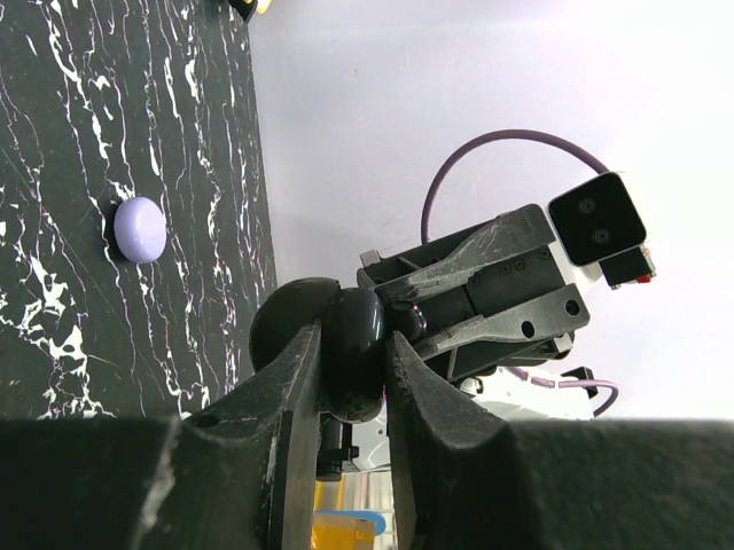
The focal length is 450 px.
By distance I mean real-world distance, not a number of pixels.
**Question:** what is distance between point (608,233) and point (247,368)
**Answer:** 48.8 centimeters

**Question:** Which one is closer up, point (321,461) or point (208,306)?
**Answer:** point (208,306)

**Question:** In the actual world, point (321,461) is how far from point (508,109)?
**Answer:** 58.5 centimeters

